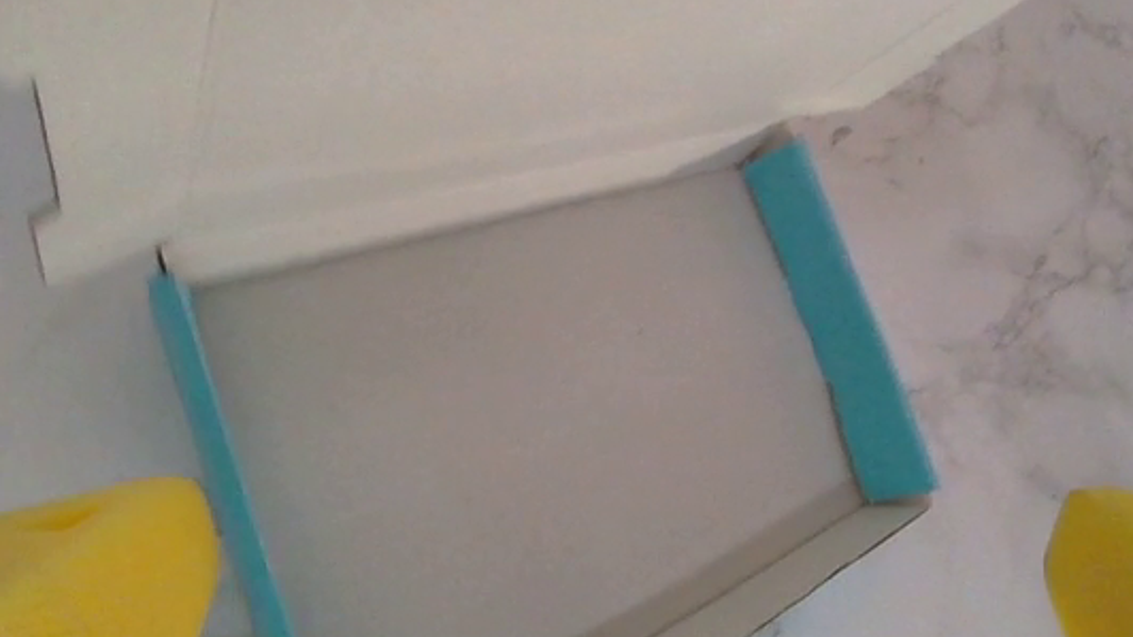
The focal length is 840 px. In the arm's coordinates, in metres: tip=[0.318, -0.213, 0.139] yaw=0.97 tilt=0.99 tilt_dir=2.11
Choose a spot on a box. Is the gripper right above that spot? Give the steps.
Box: pixel (537, 452)
Spot straight below the gripper: (339, 544)
Error right in the picture ≈ 0.051 m
Error up in the picture ≈ 0.026 m
Picture right, in the arm's axes = (cos(yaw), sin(yaw)) = (cos(0.97), sin(0.97)) = (0.565, 0.825)
Picture up, in the arm's axes = (-sin(yaw), cos(yaw)) = (-0.825, 0.565)
Move = error right × picture right + error up × picture up = 0.051 × (0.565, 0.825) + 0.026 × (-0.825, 0.565) = (0.007, 0.057) m
Goal = tip + move = (0.318, -0.213) + (0.007, 0.057) = (0.325, -0.156) m
Length of the move = √(0.007² + 0.057²) = 0.057 m
Lined up (within 0.02 m)? 0.057 ≥ 0.02, so no
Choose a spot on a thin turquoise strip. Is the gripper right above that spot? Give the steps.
Thin turquoise strip: pixel (893, 469)
Spot straight below the gripper: (339, 544)
Error right in the picture ≈ 0.177 m
Error up in the picture ≈ 0.029 m
Picture right, in the arm's axes = (cos(yaw), sin(yaw)) = (cos(0.97), sin(0.97)) = (0.565, 0.825)
Picture up, in the arm's axes = (-sin(yaw), cos(yaw)) = (-0.825, 0.565)
Move = error right × picture right + error up × picture up = 0.177 × (0.565, 0.825) + 0.029 × (-0.825, 0.565) = (0.076, 0.162) m
Goal = tip + move = (0.318, -0.213) + (0.076, 0.162) = (0.394, -0.051) m
Length of the move = √(0.076² + 0.162²) = 0.179 m
Lined up (within 0.02 m)? 0.179 ≥ 0.02, so no
